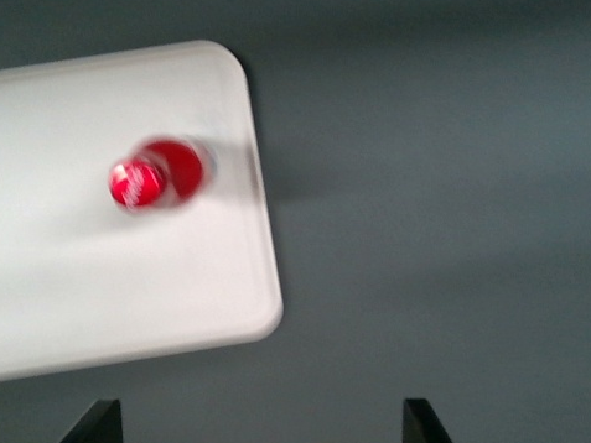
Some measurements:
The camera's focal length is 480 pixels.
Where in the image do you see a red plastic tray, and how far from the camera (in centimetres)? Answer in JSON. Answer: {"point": null, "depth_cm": null}
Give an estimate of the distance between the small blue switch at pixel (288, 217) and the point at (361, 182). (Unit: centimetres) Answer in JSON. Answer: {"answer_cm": null}
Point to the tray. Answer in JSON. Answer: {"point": [10, 267]}
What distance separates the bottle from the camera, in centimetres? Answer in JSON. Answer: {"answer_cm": 25.5}
